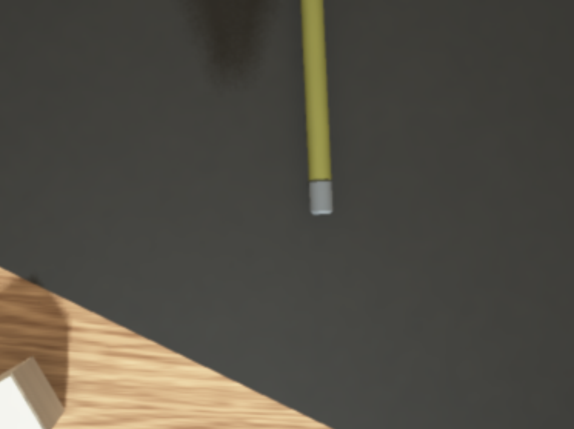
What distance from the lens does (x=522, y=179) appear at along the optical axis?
208 mm

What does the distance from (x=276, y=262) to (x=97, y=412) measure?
0.084 meters

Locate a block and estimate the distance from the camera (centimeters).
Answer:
[6,414], 15.3 centimeters

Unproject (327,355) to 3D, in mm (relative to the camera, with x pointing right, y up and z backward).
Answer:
(15, -52, -192)

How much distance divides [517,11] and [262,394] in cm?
17.5

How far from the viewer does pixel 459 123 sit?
8.02 inches

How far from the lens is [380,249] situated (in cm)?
19.7

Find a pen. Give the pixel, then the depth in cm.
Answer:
(314,69), 18.6 cm

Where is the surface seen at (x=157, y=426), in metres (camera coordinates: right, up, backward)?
(-0.047, -0.077, -0.182)

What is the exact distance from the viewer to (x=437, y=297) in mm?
200

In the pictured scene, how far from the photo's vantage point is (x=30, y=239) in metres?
0.174

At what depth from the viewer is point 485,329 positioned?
20.3cm

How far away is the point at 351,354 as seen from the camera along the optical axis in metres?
0.194

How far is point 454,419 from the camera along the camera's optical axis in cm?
20.0
